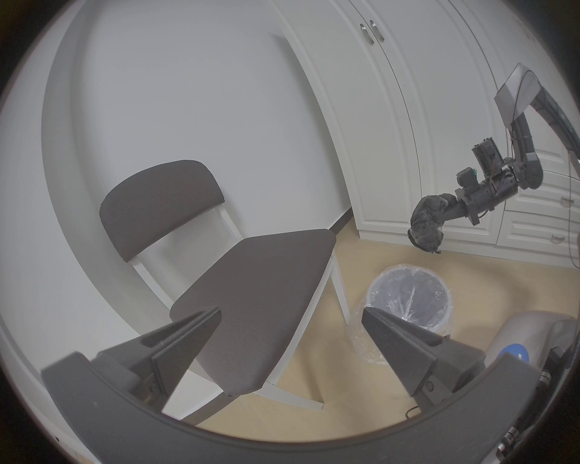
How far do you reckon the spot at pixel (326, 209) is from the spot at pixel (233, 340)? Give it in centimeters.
101.2
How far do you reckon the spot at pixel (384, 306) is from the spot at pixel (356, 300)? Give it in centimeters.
23.3
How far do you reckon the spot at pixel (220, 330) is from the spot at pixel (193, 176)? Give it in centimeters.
46.6
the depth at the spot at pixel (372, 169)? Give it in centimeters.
68.7
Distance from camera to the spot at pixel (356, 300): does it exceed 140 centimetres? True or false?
false
